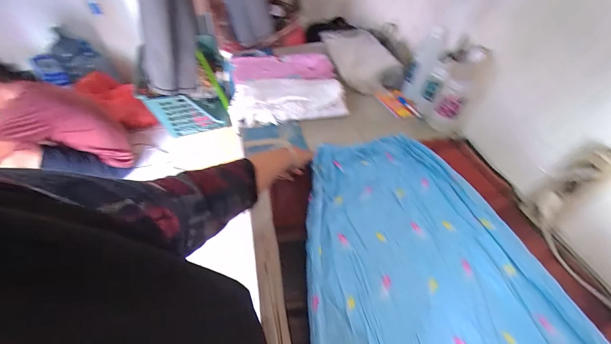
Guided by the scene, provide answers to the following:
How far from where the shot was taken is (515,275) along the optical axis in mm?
502

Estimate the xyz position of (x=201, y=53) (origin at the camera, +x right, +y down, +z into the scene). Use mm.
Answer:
(-542, -618, 1341)

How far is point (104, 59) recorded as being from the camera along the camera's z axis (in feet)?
5.614

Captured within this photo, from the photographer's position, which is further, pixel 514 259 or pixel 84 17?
pixel 84 17

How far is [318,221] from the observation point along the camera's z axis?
54.2cm

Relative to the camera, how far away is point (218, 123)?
4.265 feet

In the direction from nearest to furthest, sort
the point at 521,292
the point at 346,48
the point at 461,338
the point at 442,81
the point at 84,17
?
1. the point at 461,338
2. the point at 521,292
3. the point at 442,81
4. the point at 346,48
5. the point at 84,17

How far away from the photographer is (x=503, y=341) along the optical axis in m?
0.429

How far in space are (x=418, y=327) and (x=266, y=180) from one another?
0.390m

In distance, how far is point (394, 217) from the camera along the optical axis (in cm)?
57.9

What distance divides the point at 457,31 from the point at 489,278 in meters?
0.696

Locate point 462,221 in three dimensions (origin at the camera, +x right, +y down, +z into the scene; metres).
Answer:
(0.355, 0.113, 0.580)

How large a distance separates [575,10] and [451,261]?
1460 mm

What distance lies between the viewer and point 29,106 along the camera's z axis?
4.080ft

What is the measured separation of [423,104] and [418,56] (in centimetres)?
15.1

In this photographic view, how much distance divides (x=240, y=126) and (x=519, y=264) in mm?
770

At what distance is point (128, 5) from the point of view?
130.1 cm

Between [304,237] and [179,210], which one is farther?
[304,237]

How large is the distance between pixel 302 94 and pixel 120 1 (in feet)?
4.186

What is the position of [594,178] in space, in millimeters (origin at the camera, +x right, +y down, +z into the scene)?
(546, 12, 484)

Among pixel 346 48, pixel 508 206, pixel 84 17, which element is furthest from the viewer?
pixel 84 17

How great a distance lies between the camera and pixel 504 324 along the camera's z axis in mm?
446

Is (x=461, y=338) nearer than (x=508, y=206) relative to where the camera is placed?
Yes
